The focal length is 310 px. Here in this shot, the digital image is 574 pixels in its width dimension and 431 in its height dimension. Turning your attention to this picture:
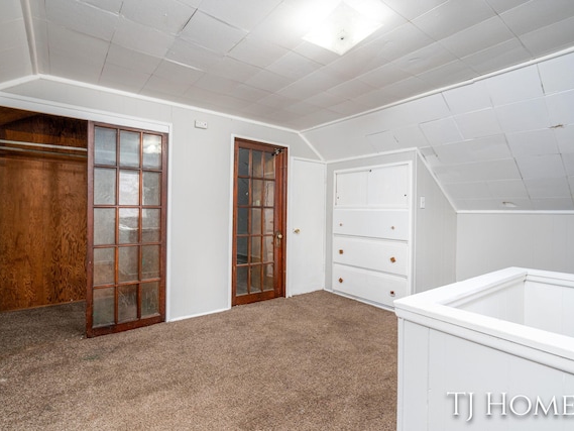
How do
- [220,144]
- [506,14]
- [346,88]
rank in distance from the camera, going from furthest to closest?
[220,144] → [346,88] → [506,14]

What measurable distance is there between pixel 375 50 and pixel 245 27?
0.91 metres

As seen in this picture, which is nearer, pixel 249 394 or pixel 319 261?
pixel 249 394

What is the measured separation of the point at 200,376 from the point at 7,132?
3.39 meters

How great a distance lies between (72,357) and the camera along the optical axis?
2435 millimetres

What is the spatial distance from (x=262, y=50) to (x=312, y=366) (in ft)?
7.77

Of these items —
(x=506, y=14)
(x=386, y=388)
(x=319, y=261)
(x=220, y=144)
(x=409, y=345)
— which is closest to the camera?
(x=409, y=345)

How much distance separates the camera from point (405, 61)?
7.43 ft

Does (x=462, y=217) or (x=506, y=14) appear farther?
(x=462, y=217)

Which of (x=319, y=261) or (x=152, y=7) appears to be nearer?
(x=152, y=7)

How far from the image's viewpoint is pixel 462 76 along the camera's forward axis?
247 cm

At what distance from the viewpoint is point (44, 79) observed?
2631 mm

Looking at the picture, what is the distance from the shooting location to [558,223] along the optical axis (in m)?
3.21

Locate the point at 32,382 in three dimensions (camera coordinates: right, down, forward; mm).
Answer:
(-1734, 1135, 2092)

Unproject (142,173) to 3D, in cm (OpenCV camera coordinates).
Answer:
(-146, -43, 310)

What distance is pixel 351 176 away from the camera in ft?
13.8

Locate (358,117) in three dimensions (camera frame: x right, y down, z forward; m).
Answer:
(0.83, -1.13, 3.53)

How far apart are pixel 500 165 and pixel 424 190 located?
78 cm

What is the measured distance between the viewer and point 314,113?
3.52m

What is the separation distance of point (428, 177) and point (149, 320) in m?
3.49

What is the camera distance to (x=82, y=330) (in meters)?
2.98

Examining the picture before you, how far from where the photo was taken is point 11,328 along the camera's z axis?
298cm

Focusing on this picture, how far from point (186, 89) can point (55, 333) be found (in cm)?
262
